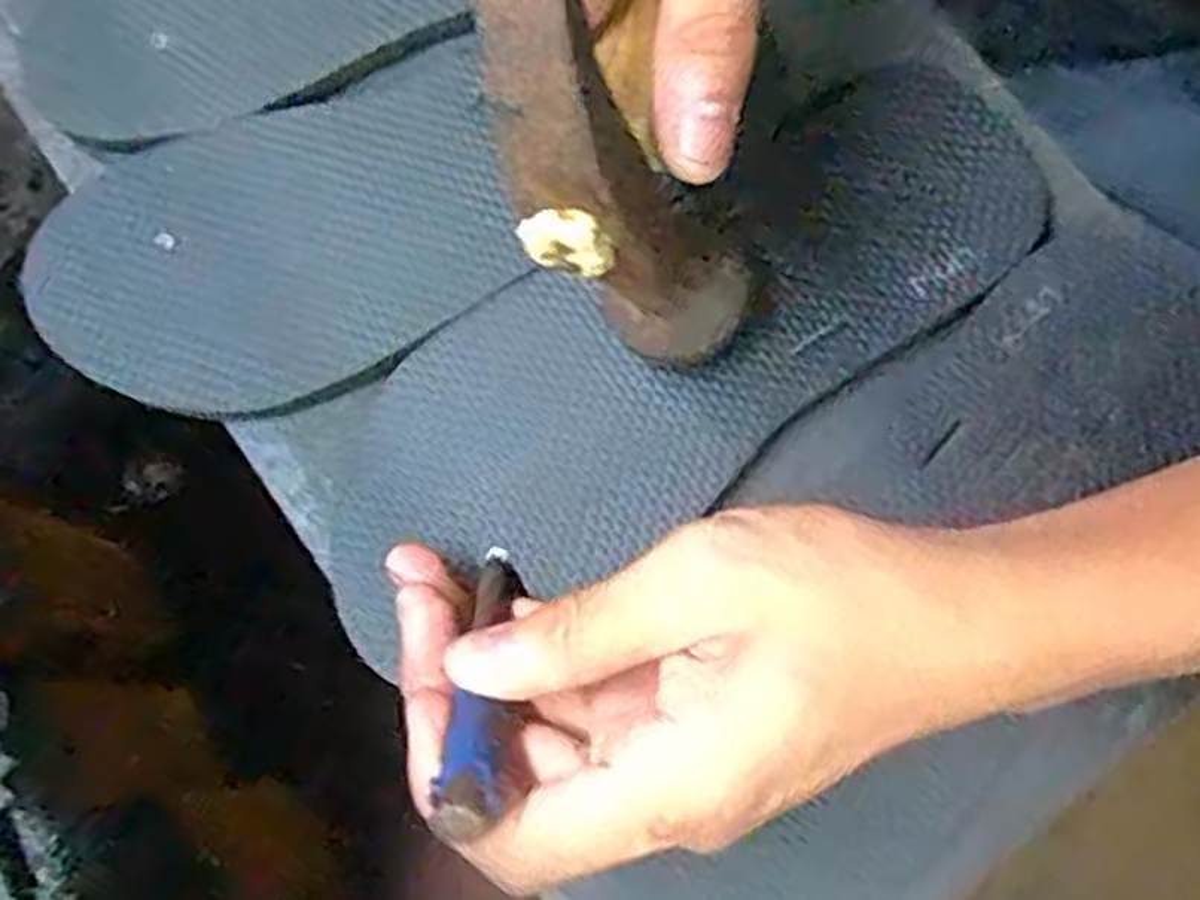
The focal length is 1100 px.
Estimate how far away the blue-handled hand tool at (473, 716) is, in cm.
27.6
